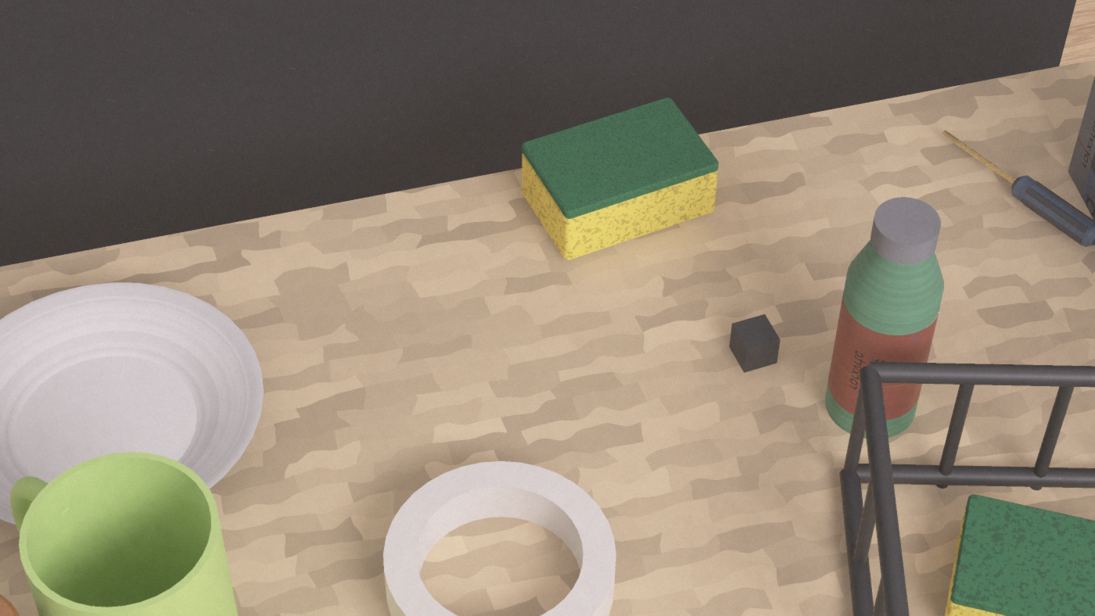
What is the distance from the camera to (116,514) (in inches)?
33.90

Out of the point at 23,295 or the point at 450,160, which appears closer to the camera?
the point at 23,295

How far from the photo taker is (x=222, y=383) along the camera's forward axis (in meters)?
0.994

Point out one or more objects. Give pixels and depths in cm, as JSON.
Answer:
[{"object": "block", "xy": [754, 343], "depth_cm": 100.6}, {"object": "plate", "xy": [123, 383], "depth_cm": 100.4}]

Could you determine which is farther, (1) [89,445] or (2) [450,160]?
(2) [450,160]

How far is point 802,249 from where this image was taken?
1075 mm

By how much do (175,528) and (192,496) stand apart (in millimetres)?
36

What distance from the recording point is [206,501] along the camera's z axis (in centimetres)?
82.4

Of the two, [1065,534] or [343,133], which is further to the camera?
[343,133]

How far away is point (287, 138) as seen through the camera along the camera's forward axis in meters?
1.238

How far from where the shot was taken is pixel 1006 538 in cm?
91.6

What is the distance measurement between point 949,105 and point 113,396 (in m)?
0.499

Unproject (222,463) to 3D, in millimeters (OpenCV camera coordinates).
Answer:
(-154, 74, 951)

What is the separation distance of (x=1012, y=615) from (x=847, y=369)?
5.62 inches

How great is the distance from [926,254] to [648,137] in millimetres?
219

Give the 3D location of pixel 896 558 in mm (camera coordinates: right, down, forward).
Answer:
(146, 105, 837)

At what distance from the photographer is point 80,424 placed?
3.236 ft

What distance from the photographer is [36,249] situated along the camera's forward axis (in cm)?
124.8
